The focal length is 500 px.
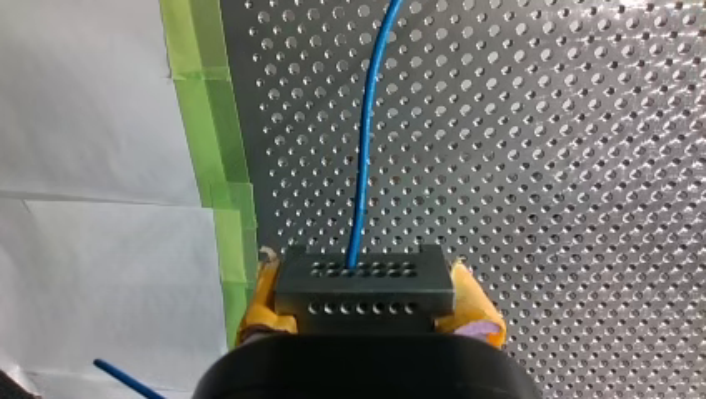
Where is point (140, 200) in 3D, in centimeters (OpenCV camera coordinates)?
(-20.6, -1.3, 48.3)

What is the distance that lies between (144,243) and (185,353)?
140 millimetres

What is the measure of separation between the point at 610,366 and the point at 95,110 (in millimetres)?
549

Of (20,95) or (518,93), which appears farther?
(20,95)

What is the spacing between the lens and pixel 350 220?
0.471 metres

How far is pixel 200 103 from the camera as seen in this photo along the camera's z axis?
17.13 inches

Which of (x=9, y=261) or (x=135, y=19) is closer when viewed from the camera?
(x=135, y=19)

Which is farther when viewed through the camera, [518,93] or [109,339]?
[109,339]

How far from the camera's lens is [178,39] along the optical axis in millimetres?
415

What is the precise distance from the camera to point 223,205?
0.473 m

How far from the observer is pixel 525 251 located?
0.462 meters

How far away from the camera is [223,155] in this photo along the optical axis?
452 mm

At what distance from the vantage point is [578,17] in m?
0.378

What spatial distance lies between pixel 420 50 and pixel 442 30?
0.072 ft

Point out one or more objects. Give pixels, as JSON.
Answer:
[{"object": "dark grey connector", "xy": [363, 288]}]

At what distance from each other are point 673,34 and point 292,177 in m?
0.323

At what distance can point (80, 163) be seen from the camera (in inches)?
18.75

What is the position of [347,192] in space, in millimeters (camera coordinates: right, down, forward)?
(-7, -20, 455)
